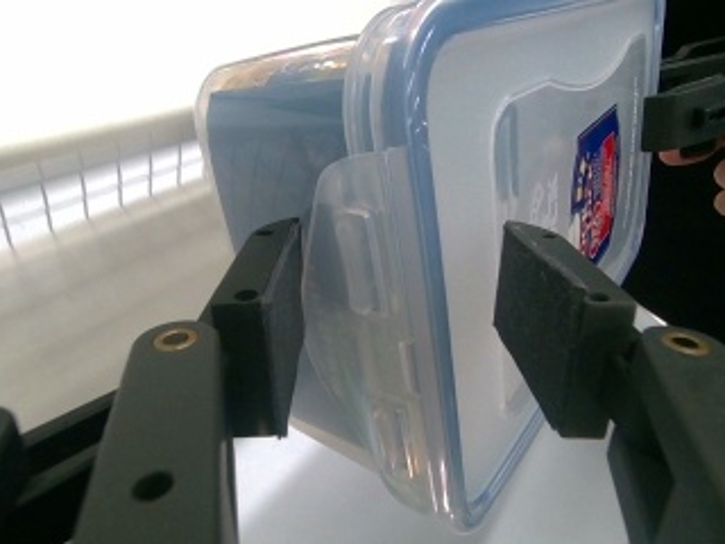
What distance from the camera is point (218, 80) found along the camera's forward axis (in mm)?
154

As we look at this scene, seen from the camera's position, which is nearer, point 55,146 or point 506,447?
point 506,447

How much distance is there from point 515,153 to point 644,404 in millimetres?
102

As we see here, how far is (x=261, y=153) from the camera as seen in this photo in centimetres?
14.4

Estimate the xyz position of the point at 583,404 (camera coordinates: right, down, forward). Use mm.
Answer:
(39, 24, 86)

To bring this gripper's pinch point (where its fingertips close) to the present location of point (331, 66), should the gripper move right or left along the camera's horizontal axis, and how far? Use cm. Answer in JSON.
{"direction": "left", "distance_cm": 1.9}

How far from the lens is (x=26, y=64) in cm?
38.4

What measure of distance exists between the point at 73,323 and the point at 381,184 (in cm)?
26.5

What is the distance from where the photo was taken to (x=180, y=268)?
0.347 metres

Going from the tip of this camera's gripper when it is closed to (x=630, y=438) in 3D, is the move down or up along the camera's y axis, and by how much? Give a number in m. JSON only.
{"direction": "down", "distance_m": 0.024}

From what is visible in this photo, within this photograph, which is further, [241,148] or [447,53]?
[241,148]

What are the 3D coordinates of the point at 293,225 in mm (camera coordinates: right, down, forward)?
(-17, -11, 118)

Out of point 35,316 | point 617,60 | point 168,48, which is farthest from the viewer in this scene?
point 168,48

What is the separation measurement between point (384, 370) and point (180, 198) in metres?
0.314

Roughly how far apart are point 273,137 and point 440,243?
0.056m

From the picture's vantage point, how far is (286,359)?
0.307ft

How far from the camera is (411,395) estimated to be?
0.131 metres

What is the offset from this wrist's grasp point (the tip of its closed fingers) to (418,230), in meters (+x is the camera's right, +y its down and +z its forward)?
(0.000, -0.011, -0.008)

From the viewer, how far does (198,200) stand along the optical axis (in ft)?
1.306

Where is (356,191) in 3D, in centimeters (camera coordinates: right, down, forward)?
(-0.1, -1.8, 10.8)

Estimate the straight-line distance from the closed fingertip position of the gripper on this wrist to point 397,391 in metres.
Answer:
0.038

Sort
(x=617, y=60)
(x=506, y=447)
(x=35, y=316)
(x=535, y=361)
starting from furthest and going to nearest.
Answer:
1. (x=35, y=316)
2. (x=617, y=60)
3. (x=506, y=447)
4. (x=535, y=361)

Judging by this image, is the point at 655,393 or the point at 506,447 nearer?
the point at 655,393

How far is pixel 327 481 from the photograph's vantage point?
0.294 m

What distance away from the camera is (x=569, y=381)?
86 millimetres

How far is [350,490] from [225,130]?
0.229 m

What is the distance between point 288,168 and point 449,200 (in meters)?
0.047
